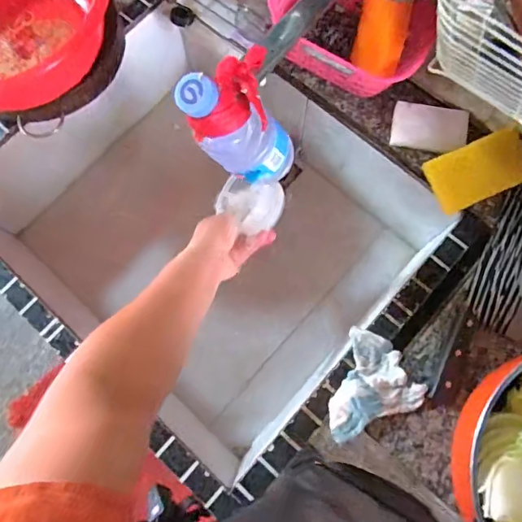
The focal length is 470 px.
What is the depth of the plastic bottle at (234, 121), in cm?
44.2
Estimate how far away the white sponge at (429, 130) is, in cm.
65.2
